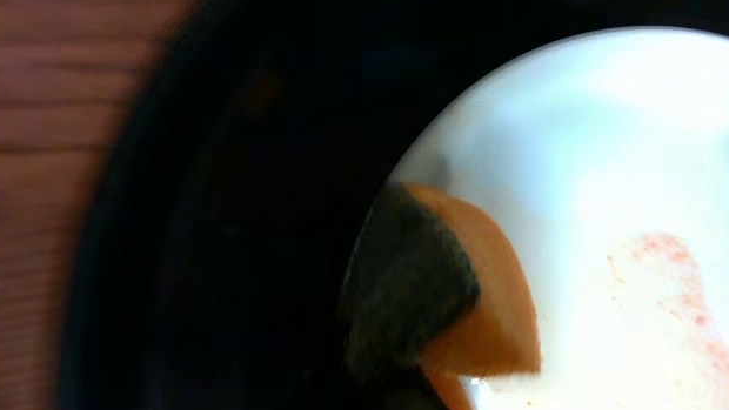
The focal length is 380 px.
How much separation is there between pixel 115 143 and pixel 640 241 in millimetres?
170

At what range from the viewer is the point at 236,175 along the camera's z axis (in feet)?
0.377

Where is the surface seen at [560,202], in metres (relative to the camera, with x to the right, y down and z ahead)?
(0.063, -0.001, 0.123)

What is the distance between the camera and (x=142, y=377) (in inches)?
4.35

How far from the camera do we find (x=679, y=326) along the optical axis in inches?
4.80

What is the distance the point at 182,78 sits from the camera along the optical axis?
113 mm

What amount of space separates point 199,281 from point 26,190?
0.060 m

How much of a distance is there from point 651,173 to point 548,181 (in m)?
0.036

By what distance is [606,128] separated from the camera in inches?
4.96

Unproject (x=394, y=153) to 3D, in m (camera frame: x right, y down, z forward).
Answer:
(0.009, -0.016, 0.119)

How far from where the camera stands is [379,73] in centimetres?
11.9

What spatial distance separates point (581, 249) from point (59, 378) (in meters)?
0.165

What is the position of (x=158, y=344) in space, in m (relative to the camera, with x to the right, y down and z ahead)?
(-0.061, 0.041, 0.111)

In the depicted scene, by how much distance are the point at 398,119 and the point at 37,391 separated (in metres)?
0.136

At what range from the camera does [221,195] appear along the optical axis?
0.115m

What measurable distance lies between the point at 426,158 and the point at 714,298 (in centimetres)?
10.5

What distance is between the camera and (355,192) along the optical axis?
0.118m

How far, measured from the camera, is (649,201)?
12.5cm
